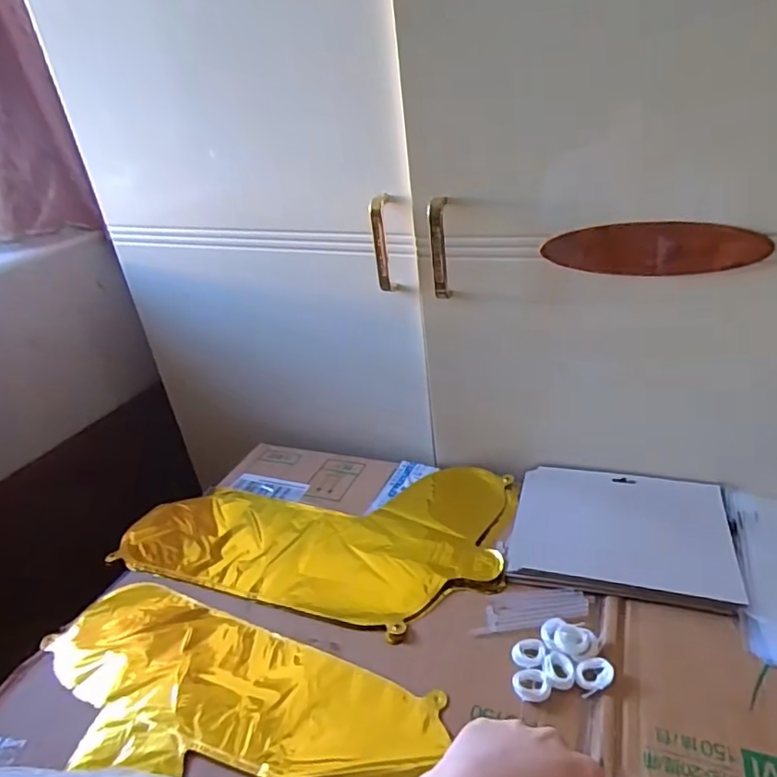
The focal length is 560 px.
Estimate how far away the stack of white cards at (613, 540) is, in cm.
57.0
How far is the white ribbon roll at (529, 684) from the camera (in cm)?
43.3
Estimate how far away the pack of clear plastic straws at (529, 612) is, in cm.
49.7
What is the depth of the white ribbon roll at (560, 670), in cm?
44.5
